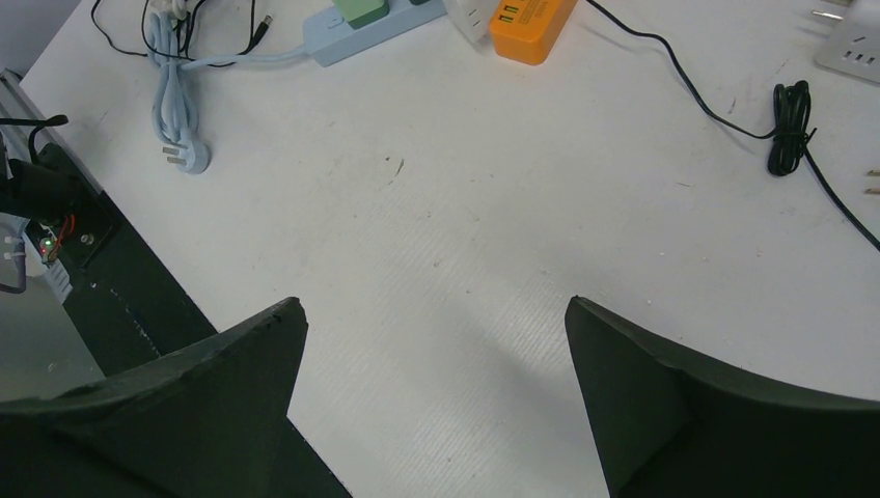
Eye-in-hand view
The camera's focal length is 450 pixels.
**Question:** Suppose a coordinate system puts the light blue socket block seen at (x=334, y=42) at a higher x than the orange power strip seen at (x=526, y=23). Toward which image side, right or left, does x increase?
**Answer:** left

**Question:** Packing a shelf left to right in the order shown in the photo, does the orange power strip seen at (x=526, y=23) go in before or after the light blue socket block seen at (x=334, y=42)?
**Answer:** after

